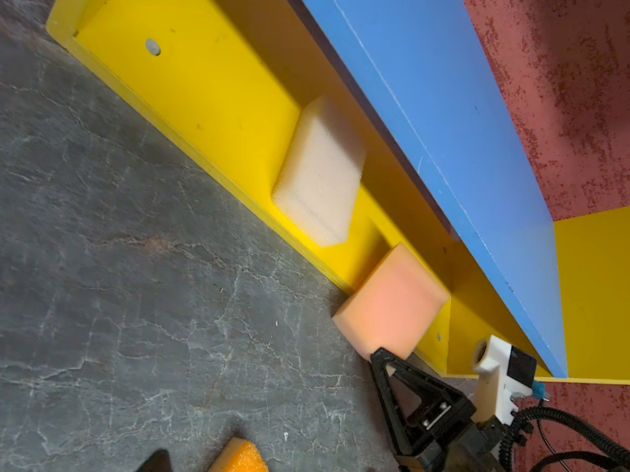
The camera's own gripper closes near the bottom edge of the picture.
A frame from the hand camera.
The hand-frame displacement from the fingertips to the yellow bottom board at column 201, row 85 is 0.074m to the left, 0.079m up and 0.220m forward.
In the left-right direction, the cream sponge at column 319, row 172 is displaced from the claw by 0.011m to the right.
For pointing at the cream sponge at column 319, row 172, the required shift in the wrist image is up.
